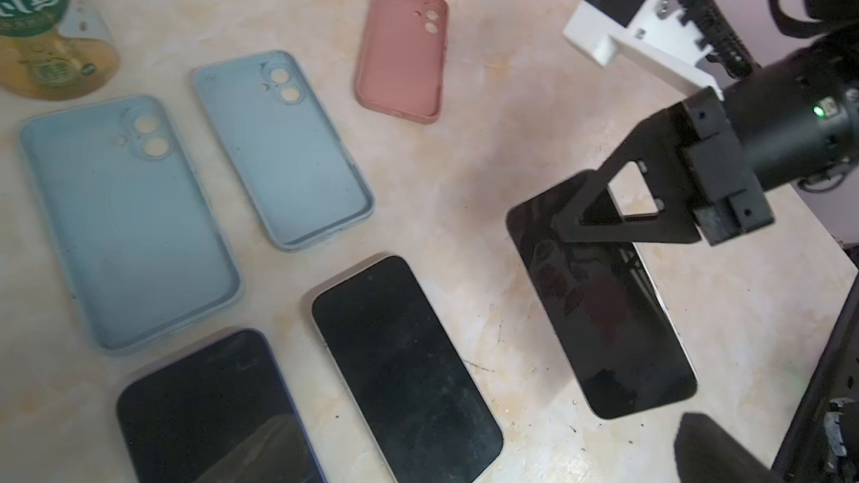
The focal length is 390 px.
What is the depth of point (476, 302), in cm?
30.3
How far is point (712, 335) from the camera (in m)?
0.379
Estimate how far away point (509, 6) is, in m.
0.470
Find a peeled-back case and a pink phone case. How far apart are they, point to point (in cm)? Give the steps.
Peeled-back case: at (149, 266), depth ≈ 23.4 cm
Pink phone case: at (407, 21), depth ≈ 39.5 cm
Offset across the image ≈ 24.2 cm
Depth offset = 39.5 - 23.4 = 16.1 cm
Distance = √(offset across the image² + depth offset²) = √(24.2² + 16.1²) = 29.1 cm
